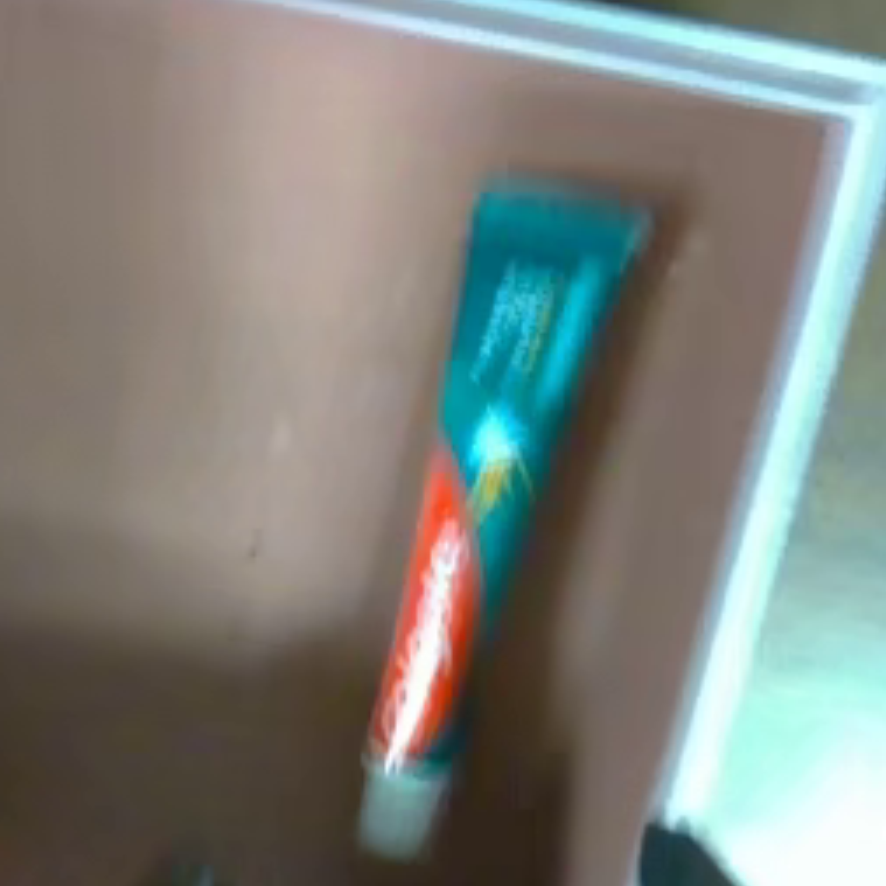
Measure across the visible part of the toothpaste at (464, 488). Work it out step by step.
True size ≈ 13.7 cm
Edge pixels: (364, 768), (571, 192)
Size in the image = √((571 − 364)² + (768 − 192)²) = 612 px
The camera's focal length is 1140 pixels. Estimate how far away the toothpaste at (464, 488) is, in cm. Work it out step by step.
Depth = focal length × true size / size in the image = 1140 × 13.7 / 612 = 25.5 cm
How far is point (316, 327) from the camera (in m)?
0.250
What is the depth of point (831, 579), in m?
0.256
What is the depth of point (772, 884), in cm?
27.8
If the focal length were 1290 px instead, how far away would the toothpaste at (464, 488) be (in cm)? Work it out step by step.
Depth = focal length × true size / size in the image = 1290 × 13.7 / 612 = 28.9 cm
